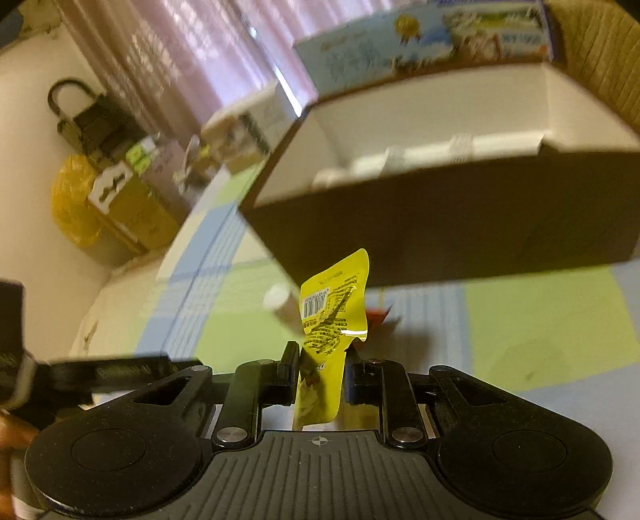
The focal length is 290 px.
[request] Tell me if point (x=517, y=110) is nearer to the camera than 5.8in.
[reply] no
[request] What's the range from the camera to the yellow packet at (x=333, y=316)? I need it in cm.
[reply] It's about 13.8cm away.
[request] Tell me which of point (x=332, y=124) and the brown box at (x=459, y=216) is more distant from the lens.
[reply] Point (x=332, y=124), by depth.
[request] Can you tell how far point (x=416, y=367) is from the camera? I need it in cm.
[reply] Estimated at 21.4cm.
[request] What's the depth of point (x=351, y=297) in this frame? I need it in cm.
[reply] Depth: 13.7cm.
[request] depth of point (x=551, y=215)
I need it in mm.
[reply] It's about 161mm away.
